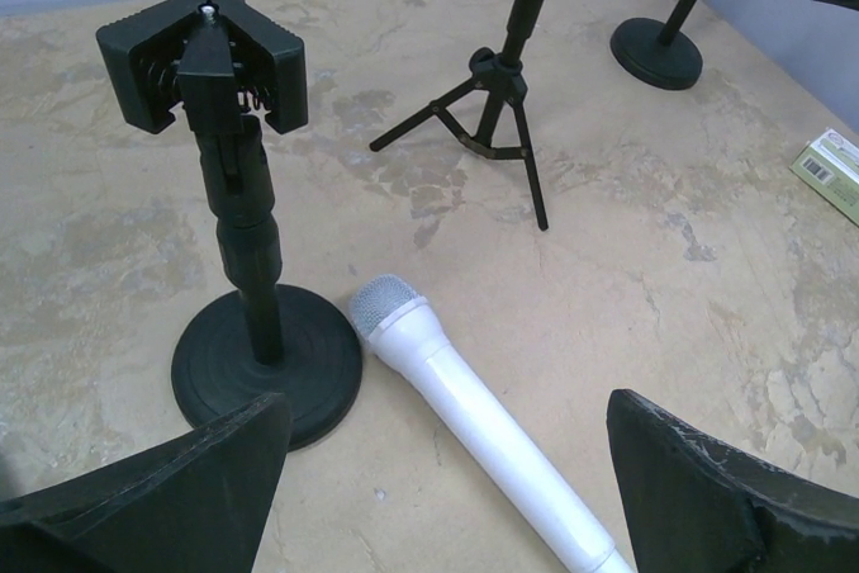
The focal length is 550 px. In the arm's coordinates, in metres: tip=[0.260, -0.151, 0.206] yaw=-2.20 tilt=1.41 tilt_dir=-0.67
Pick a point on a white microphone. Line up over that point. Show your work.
White microphone: at (397, 323)
Spot straight below the gripper: (385, 534)
Gap right in the picture ≈ -0.007 m (measured in the arm's xy plane; from this camera angle, the point appears right of the landing spot)
Gap up in the picture ≈ 0.109 m
Picture right, in the arm's axes = (cos(yaw), sin(yaw)) = (cos(-2.20), sin(-2.20)) = (-0.589, -0.808)
Picture up, in the arm's axes = (-sin(yaw), cos(yaw)) = (0.808, -0.589)
Move = gap right · picture right + gap up · picture up = -0.007 · (-0.589, -0.808) + 0.109 · (0.808, -0.589) = (0.092, -0.059) m
Goal = tip + move = (0.260, -0.151) + (0.092, -0.059) = (0.352, -0.210) m
Distance to move = √(0.092² + (-0.059)²) = 0.109 m
Lined up already (within 0.02 m)? 0.109 ≥ 0.02, so no
